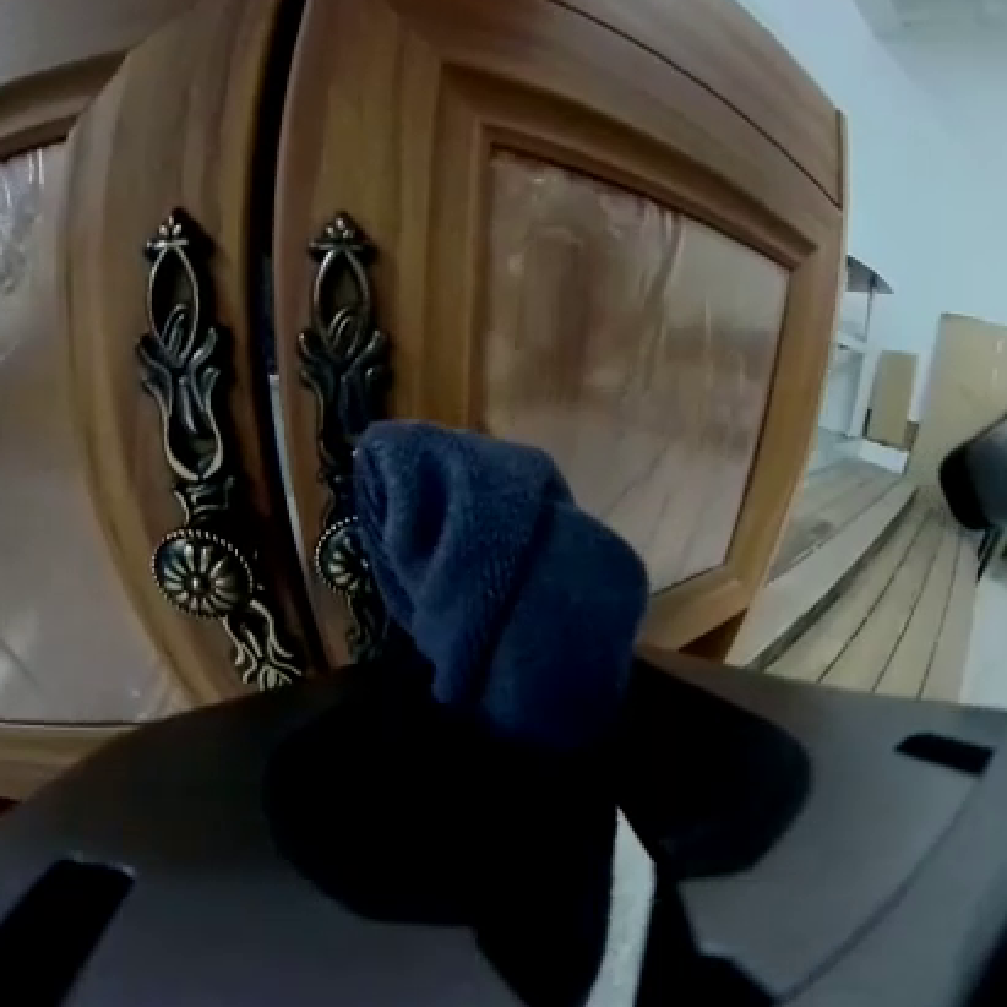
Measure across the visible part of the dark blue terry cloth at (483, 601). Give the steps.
True size: about 6.0 cm
Edge pixels: (459, 707), (519, 446)
Size in pixels = sqrt((519 - 459)^2 + (707 - 446)^2) = 268 px
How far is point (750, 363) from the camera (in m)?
0.16
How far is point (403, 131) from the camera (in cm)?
6.5
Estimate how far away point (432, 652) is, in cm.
7.2
